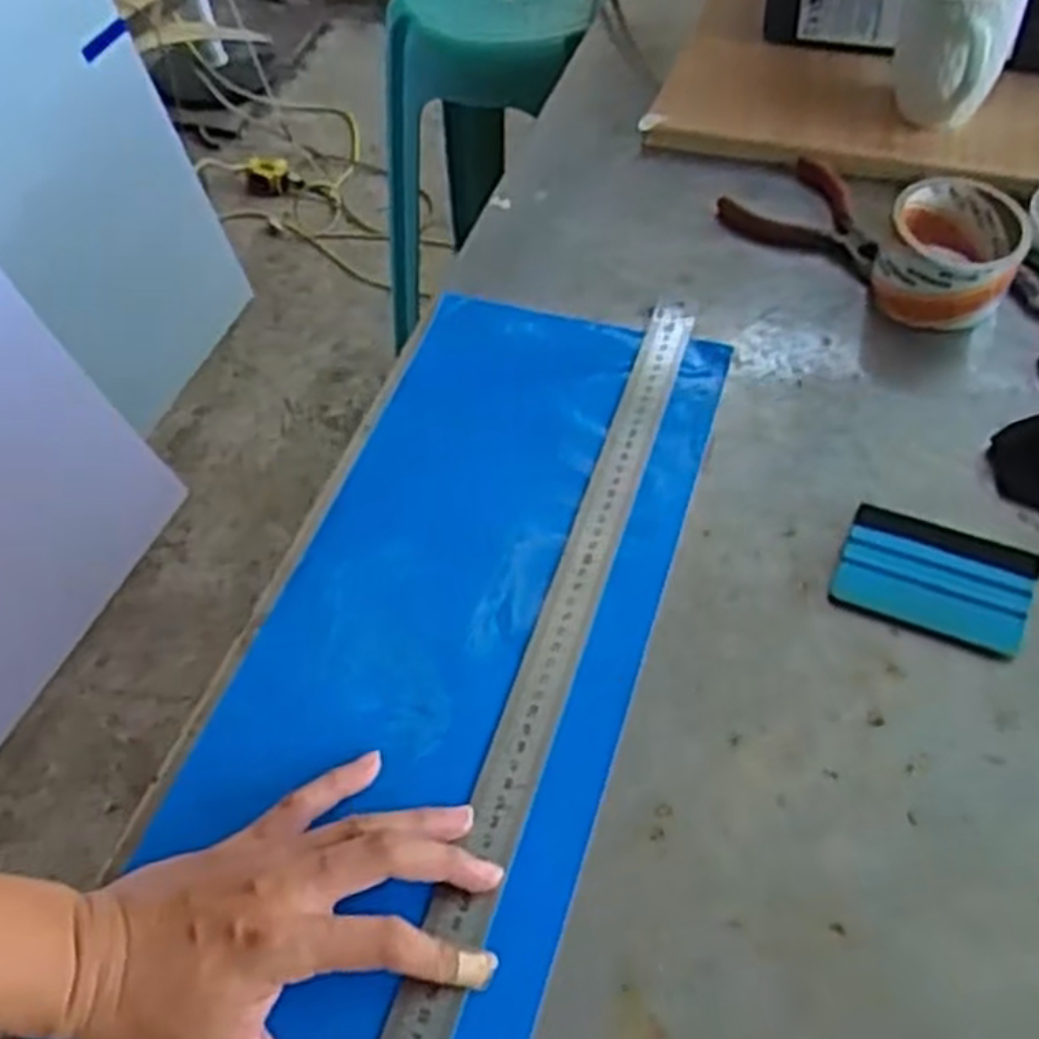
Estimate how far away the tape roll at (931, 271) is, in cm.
68.3
